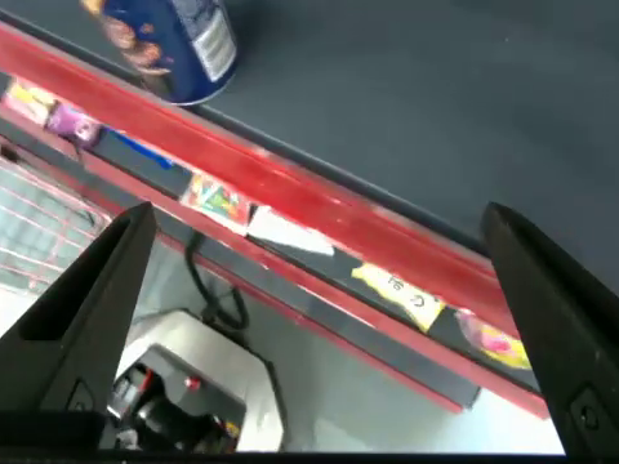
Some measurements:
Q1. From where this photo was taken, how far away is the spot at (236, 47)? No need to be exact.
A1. 25 centimetres

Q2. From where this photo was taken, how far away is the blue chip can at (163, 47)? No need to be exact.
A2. 21 centimetres

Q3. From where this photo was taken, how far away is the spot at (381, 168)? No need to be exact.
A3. 24 centimetres

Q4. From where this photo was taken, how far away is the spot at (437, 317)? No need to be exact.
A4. 61 centimetres

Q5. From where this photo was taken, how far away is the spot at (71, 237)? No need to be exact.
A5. 124 centimetres

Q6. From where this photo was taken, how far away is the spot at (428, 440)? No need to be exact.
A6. 96 centimetres

